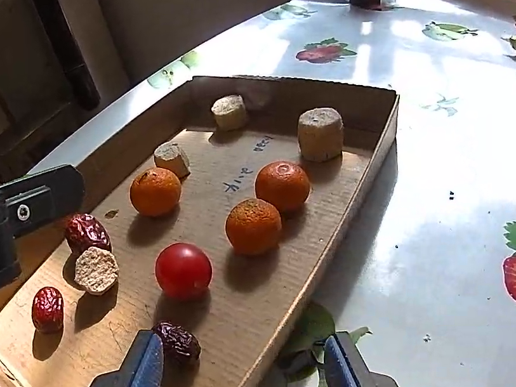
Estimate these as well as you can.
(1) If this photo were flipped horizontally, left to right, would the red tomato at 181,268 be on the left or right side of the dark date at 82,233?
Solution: Left.
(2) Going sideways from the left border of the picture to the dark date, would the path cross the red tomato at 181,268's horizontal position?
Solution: No.
